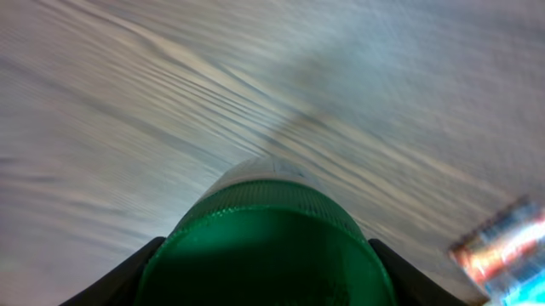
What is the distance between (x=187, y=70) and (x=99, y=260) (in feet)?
0.713

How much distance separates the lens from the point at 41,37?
23.8 centimetres

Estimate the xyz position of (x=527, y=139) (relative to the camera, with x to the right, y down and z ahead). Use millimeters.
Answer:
(191, -9, 203)

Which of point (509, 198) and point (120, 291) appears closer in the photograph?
point (120, 291)

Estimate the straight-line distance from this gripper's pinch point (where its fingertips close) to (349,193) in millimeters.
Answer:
151

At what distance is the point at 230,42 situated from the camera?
0.217 m

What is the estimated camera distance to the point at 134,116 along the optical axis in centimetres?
24.2

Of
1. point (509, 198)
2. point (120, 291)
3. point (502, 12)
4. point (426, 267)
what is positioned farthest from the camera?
point (426, 267)

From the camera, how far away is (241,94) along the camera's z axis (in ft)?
0.738

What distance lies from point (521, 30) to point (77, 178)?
383 mm

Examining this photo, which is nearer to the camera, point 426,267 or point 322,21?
point 322,21

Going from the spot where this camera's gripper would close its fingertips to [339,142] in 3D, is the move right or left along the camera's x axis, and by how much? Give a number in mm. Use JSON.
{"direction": "right", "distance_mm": 56}

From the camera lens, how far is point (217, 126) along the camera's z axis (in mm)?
234

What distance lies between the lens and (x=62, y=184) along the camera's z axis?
0.881ft

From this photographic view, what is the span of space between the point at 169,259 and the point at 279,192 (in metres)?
0.035

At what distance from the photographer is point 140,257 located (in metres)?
0.075

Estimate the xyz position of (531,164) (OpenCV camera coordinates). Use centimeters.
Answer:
(19.7, 1.0, 20.6)

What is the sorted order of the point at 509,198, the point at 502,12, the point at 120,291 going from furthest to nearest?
the point at 509,198 → the point at 502,12 → the point at 120,291

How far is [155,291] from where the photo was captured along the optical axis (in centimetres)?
7.4

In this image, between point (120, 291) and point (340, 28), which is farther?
point (340, 28)

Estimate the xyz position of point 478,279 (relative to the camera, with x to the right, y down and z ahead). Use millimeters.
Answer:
(156, 96, 205)

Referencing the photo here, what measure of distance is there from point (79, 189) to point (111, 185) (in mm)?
36

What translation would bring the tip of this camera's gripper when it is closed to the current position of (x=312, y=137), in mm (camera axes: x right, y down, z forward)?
(34, -47, 130)

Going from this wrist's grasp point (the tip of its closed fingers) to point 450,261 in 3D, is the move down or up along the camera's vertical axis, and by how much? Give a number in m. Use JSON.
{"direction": "down", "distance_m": 0.058}

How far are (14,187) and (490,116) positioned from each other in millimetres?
434

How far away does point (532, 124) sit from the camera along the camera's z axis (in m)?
0.200
